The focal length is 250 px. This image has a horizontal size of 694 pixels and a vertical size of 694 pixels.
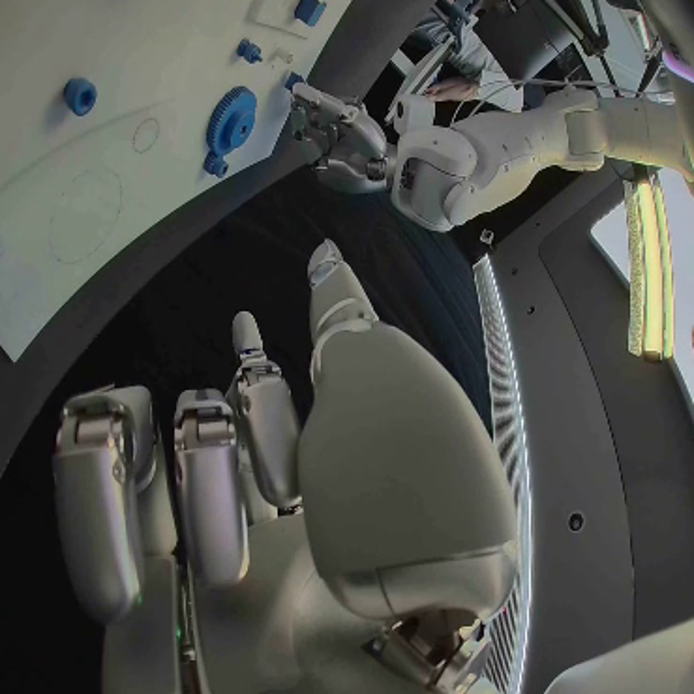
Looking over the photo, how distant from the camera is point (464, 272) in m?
2.331

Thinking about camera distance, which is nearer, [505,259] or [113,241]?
[113,241]

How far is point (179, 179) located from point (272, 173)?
287 mm

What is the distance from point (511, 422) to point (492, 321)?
34.51 inches

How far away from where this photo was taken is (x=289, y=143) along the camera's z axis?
409 mm

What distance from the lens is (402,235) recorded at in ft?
5.492

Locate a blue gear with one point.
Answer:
(231, 113)

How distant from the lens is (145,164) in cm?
13.5

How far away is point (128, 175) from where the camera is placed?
12.5 centimetres

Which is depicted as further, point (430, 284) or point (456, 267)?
point (456, 267)

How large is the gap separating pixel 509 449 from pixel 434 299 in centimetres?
86.6

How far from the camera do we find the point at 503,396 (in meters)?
1.497

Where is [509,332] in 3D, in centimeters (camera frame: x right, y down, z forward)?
(126.6, -10.2, 176.6)

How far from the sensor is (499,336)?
5.999 ft

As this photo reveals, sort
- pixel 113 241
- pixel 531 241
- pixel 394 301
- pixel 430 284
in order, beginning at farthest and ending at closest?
pixel 531 241, pixel 430 284, pixel 394 301, pixel 113 241

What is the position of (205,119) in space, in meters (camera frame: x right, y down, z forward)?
(-0.119, -0.165, 0.168)

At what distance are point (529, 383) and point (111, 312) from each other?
6.115ft

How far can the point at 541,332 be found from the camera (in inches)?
59.45
